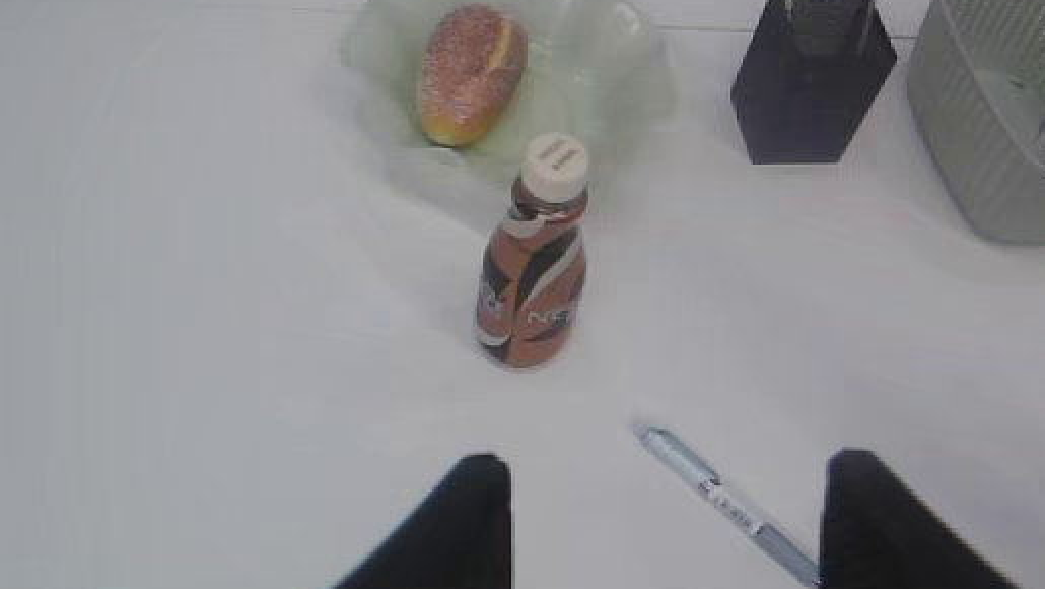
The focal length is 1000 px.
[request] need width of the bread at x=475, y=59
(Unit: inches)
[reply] About 2.4in.
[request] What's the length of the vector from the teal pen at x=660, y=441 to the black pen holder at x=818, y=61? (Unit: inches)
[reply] About 10.4in.
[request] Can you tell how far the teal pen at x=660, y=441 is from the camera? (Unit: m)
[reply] About 0.577m.
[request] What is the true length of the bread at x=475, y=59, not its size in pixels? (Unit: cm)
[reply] About 9.6cm.
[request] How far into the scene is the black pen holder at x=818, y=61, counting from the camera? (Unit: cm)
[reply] About 64.4cm.
